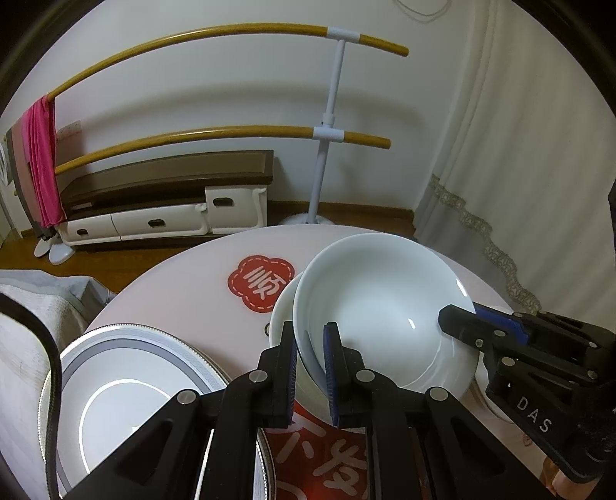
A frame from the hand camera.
**So is the point at column 180, row 358 further from the camera than 9 centimetres, would you say?
1. Yes 2. No**
1

**Verify: the point at column 121, row 282 has smaller depth from the camera than the point at column 303, row 337.
1. Yes 2. No**
2

**What's the straight distance from the point at column 473, row 167 over to the point at column 329, row 352?
1. 123.5 centimetres 2. 232.3 centimetres 3. 821.1 centimetres 4. 436.7 centimetres**
1

**is the camera less than 50 centimetres away from the point at column 141, row 190
1. Yes 2. No**
2

**What distance is the point at column 430, row 321 from the camera at?
1. 25.3 centimetres 2. 15.2 centimetres 3. 9.2 centimetres 4. 42.0 centimetres**
2

